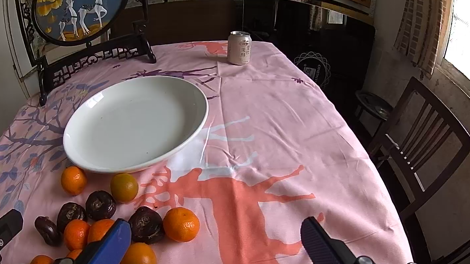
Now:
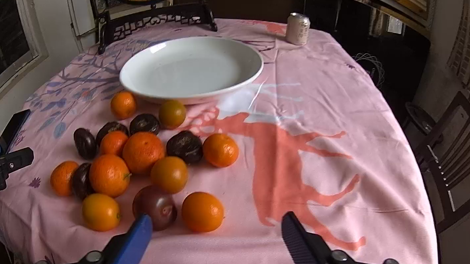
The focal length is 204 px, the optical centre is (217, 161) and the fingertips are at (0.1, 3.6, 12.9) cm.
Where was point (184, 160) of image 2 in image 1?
[149, 245]
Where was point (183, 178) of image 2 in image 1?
[153, 263]
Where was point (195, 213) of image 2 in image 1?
out of view
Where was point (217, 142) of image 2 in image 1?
[176, 221]
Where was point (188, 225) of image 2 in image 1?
out of view
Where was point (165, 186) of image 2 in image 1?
out of view
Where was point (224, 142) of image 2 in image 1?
[184, 220]
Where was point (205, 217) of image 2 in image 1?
out of view
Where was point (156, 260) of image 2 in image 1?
out of view
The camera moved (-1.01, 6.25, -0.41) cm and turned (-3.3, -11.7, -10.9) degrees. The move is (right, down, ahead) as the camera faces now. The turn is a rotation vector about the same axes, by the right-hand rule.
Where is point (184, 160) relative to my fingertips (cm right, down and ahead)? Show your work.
Same point in image 1: (149, 245)
Lens distortion: too large to triangulate
Depth ≈ 21.3 cm
Right of the camera = (x - centre x) · depth / focal length = (184 - 217) · 21.3 / 204 = -3.4 cm
Down from the camera = (y - centre y) · depth / focal length = (160 - 161) · 21.3 / 204 = -0.1 cm
From the fingertips = (right, down, depth) - fingertips = (-3.4, -0.1, 21.3) - (0.1, 3.6, 12.9) = (-3.5, -3.7, 8.4) cm
Would closing now pinch that exact spot? no
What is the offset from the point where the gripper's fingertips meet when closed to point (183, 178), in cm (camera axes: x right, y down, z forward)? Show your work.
Same point in image 1: (153, 263)
Lens distortion: too large to triangulate
Depth ≈ 19.0 cm
Right of the camera = (x - centre x) · depth / focal length = (183 - 217) · 19.0 / 204 = -3.2 cm
Down from the camera = (y - centre y) · depth / focal length = (178 - 161) · 19.0 / 204 = 1.6 cm
From the fingertips = (right, down, depth) - fingertips = (-3.2, 1.6, 19.0) - (0.1, 3.6, 12.9) = (-3.3, -2.0, 6.1) cm
Would closing now pinch that exact spot? no
